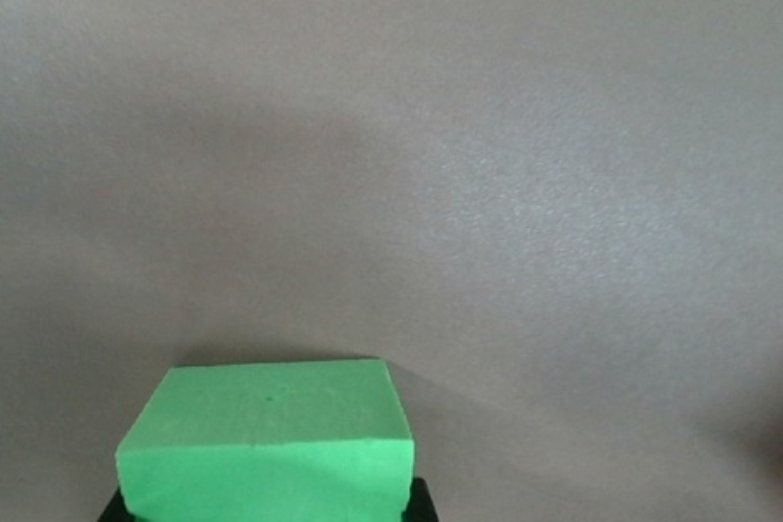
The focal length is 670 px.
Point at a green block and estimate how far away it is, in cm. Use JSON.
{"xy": [265, 474], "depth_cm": 13.3}
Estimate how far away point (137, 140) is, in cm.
18.3
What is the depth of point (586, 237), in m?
0.186
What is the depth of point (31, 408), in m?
0.193
